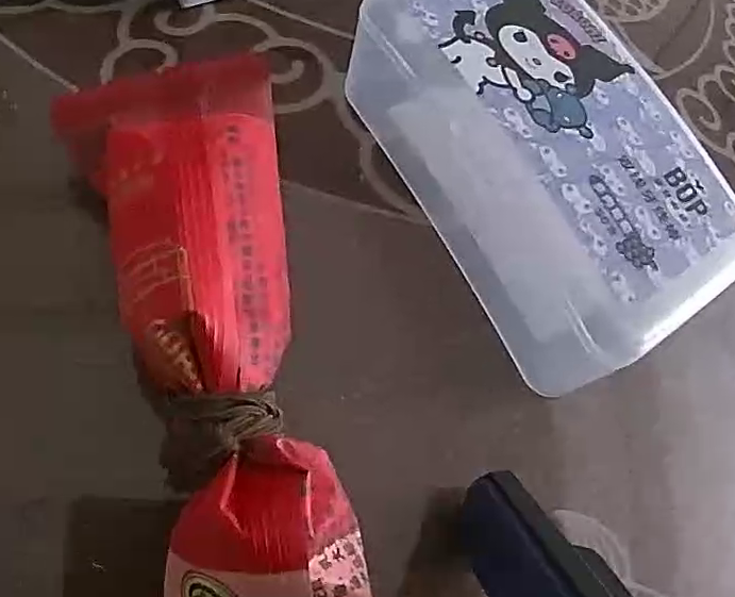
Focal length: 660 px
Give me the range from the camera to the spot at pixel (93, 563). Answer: 10.6 cm.
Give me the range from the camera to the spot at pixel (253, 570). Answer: 9.0 cm.
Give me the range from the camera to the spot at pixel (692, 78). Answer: 20.7 cm.
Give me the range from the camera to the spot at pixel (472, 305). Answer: 14.7 cm.
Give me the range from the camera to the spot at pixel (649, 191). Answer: 13.0 cm.
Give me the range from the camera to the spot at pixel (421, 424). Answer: 13.3 cm.
